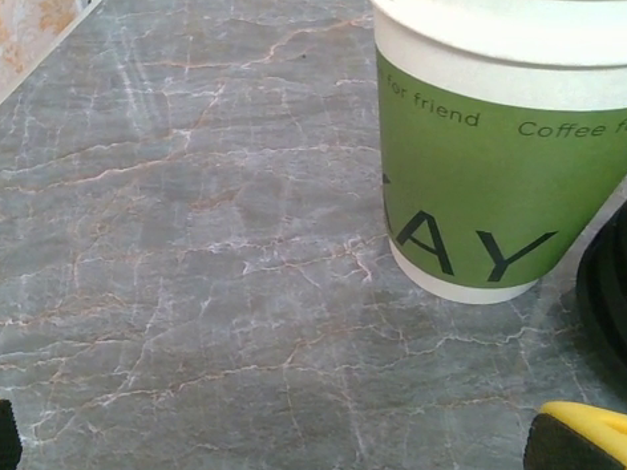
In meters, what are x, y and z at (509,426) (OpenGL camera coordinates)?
(0.061, -0.060, -0.169)

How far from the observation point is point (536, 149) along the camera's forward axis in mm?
129

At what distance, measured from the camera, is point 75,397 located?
0.17m

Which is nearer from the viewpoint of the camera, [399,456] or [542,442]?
[542,442]

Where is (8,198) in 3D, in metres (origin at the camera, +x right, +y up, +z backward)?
(-0.148, 0.018, -0.240)

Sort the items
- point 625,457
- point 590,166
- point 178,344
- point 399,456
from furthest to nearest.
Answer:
point 178,344
point 399,456
point 590,166
point 625,457

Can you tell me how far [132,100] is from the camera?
0.29 metres

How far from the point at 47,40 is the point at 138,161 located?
253 mm

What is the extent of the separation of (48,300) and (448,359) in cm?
15.5

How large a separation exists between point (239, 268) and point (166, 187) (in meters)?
0.06

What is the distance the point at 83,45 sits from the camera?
1.089 ft

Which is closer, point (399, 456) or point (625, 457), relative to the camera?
point (625, 457)

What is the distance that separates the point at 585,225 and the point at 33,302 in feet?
0.66

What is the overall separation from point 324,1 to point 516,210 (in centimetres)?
26.0

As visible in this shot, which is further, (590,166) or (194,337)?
(194,337)

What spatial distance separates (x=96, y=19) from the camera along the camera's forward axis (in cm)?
35.5

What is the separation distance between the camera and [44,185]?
0.25m

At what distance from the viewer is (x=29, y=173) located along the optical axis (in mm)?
252

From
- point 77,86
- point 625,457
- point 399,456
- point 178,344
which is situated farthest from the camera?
point 77,86

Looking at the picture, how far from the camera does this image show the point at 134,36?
337 millimetres

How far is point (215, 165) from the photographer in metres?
0.25

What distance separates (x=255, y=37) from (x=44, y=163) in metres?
0.15

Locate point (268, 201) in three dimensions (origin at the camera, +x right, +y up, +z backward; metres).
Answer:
(-0.020, 0.015, -0.234)
